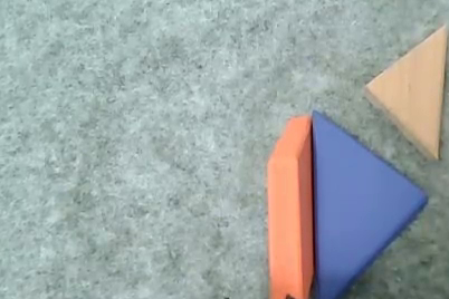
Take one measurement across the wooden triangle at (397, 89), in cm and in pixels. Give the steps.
Actual size ~ 2.3 cm
Edge pixels: (365, 87), (443, 92)
Size in the image = sqrt((443 - 365)**2 + (92 - 87)**2) = 78 px
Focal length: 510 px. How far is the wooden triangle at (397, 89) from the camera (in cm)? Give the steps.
Distance = focal length * actual size / size in the image = 510 * 2.3 / 78 = 15.0 cm
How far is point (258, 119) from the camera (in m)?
0.169
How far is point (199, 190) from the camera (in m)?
0.169
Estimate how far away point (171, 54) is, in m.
0.184
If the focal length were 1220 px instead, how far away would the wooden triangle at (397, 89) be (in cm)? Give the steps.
Distance = focal length * actual size / size in the image = 1220 * 2.3 / 78 = 36.0 cm
